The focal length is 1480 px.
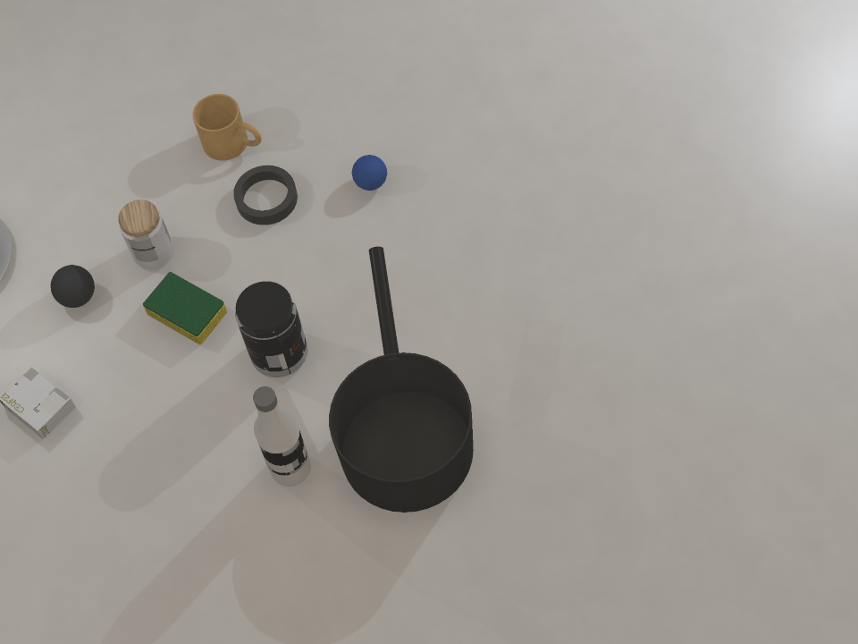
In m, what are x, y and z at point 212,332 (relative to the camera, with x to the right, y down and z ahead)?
(-0.334, 0.016, 2.286)

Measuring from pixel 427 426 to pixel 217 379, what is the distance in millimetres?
331

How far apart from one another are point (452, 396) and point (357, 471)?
206mm

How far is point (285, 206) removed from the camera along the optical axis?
2363 mm

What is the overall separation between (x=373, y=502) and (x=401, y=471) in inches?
2.52

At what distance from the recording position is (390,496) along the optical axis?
2068 mm

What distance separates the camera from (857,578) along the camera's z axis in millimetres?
2023

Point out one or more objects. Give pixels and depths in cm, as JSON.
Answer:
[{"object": "ball", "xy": [72, 286], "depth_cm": 227.3}]

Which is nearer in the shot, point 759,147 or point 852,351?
point 852,351

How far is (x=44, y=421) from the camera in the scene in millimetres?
2197

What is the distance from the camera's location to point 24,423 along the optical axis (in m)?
2.23

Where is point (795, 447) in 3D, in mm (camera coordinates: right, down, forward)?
(525, 180, 2124)

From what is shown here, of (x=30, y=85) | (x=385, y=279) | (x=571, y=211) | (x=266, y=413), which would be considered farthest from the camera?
(x=30, y=85)

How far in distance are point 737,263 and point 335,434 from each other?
67.9 cm

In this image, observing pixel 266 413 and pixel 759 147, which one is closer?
pixel 266 413

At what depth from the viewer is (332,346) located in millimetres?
2259

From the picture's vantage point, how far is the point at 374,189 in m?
2.37

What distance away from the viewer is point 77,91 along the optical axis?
8.333 feet
